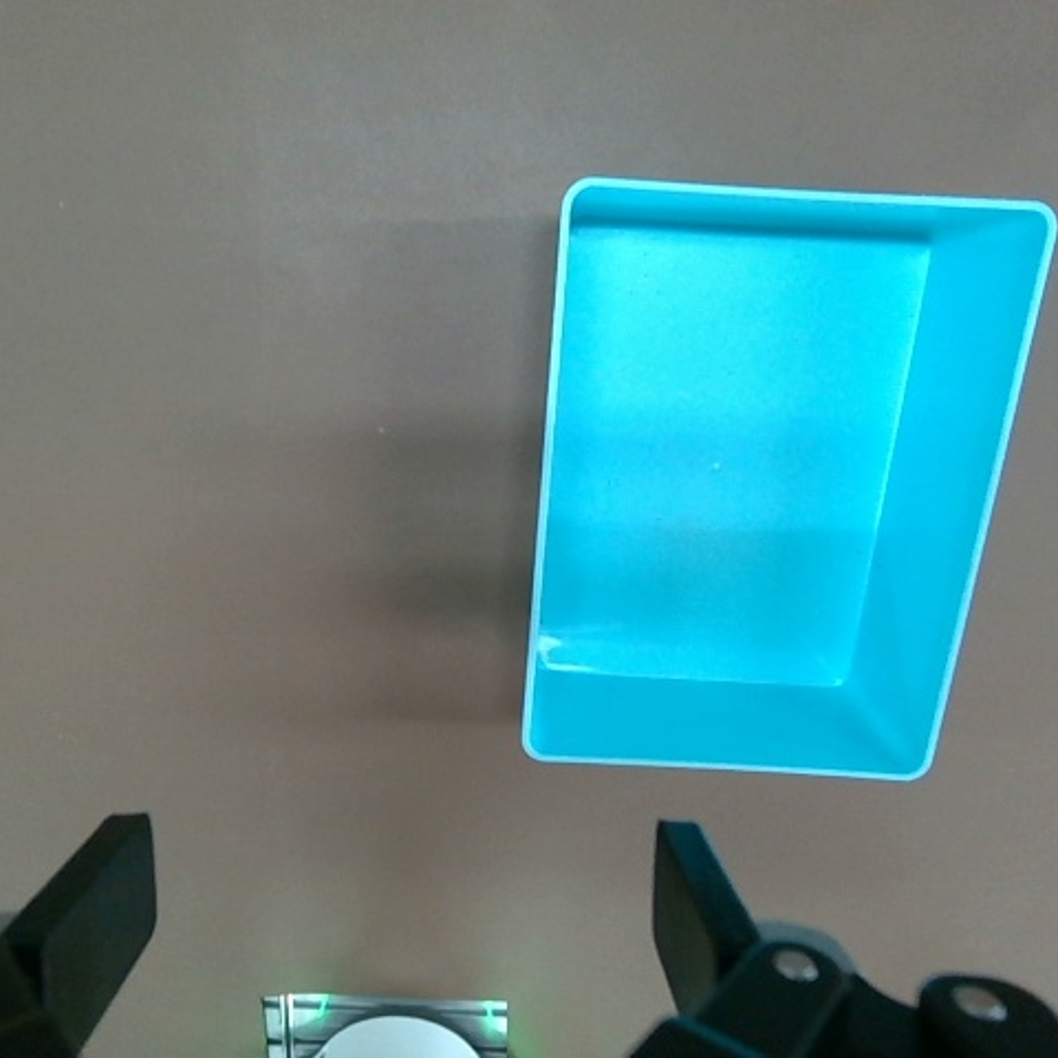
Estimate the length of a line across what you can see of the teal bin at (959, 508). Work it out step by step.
True size ≈ 25.3 cm
Edges: (544, 463), (994, 497)
Size in the image = √((994 − 544)² + (497 − 463)²) = 451 px
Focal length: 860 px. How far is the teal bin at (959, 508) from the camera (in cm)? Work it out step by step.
Depth = focal length × true size / size in the image = 860 × 25.3 / 451 = 48.2 cm
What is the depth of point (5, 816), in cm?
63.8
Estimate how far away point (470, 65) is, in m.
0.487
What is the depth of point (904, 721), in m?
0.516
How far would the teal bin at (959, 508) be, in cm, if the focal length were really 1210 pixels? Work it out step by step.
Depth = focal length × true size / size in the image = 1210 × 25.3 / 451 = 67.9 cm
